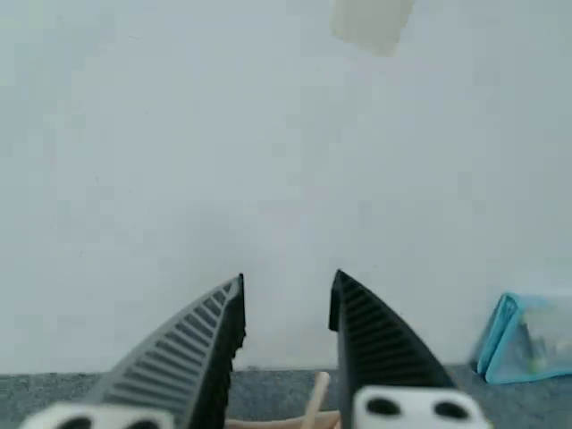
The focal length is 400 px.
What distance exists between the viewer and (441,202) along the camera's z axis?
396 millimetres

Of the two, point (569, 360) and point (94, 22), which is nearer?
point (94, 22)

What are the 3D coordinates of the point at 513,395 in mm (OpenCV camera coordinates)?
(233, 179, 414)

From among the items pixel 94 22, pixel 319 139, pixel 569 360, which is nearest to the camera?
pixel 94 22

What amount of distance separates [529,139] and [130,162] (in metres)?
0.352

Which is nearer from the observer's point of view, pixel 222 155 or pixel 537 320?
pixel 222 155

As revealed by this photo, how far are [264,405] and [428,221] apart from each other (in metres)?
0.237

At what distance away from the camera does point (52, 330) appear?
0.376 meters

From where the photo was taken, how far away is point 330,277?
0.417m

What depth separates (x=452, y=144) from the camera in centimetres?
36.4

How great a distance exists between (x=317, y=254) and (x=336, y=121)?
133 mm

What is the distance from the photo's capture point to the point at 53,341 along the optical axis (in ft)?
1.248

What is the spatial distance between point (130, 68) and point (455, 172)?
11.49 inches

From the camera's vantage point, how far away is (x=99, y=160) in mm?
312

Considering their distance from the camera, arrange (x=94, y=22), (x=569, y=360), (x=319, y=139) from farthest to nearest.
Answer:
1. (x=569, y=360)
2. (x=319, y=139)
3. (x=94, y=22)

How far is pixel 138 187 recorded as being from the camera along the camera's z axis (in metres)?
0.328

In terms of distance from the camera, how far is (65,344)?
15.16 inches

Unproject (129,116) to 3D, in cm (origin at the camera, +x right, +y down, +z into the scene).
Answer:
(-11.6, -7.7, 30.0)

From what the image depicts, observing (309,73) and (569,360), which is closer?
(309,73)

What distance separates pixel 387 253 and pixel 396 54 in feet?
0.632

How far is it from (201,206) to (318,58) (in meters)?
0.154

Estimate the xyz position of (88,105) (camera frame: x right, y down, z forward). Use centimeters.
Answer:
(-14.1, -8.3, 29.0)

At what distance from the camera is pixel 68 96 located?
0.285 meters
